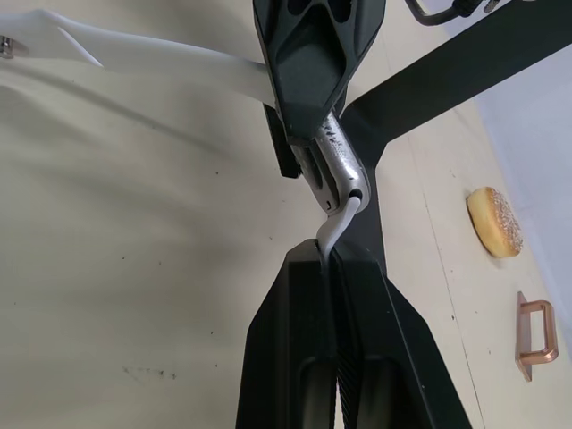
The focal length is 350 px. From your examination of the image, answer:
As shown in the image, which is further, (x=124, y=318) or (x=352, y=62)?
(x=124, y=318)

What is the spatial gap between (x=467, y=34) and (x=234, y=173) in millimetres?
154

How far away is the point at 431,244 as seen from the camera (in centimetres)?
31.2

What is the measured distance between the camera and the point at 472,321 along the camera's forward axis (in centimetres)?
31.9

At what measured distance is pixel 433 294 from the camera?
0.28 metres

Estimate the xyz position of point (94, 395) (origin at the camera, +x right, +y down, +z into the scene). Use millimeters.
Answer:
(-56, 54, 103)

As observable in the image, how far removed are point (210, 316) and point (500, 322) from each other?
35.8 cm

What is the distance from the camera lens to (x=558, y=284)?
0.68 metres

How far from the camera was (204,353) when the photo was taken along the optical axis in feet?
0.43

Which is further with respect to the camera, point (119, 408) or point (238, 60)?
point (119, 408)

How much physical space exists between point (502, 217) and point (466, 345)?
0.19 metres

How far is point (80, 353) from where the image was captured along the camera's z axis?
0.10m

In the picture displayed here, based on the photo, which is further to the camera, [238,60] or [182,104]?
[182,104]

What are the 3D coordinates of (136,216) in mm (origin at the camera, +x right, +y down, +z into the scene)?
(-55, 1, 131)

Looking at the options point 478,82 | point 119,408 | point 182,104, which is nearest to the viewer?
point 119,408

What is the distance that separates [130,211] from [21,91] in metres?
0.05

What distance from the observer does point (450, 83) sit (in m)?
0.22

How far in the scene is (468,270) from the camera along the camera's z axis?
35.9cm

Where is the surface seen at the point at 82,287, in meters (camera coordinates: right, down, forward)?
(-0.064, 0.024, 0.110)

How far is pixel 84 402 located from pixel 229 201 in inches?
3.70

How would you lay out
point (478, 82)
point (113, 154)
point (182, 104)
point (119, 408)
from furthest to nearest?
point (478, 82) > point (182, 104) > point (113, 154) > point (119, 408)

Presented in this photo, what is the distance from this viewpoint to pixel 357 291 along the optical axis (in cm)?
6.8

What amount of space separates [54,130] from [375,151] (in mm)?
213
